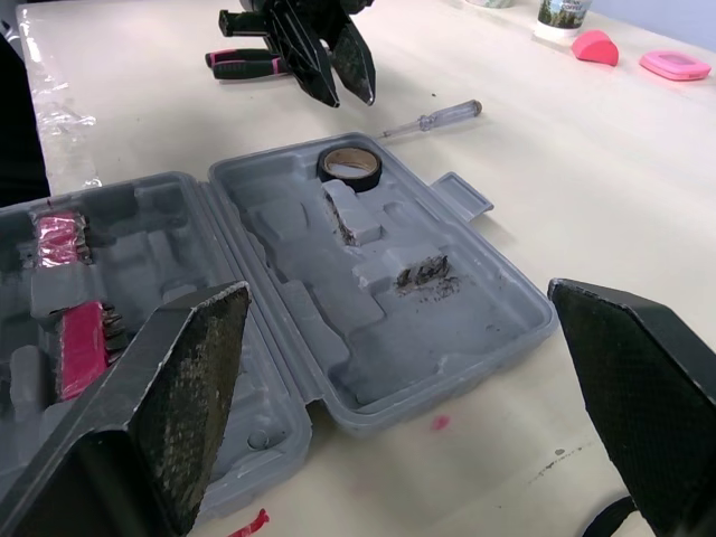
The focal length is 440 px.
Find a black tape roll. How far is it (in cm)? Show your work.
Position in the image: (351, 157)
Edges: (319, 158), (379, 176)
Size in pixels = √((379 - 319)² + (176 - 158)²) = 63 px
True size ≈ 4.2 cm
Depth = focal length · true size / size in pixels = 440 · 4.2 / 63 = 29.3 cm
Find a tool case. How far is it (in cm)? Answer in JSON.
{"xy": [354, 338], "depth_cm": 20.0}
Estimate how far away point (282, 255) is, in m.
0.238
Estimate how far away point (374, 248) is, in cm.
24.1
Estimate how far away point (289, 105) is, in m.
0.373
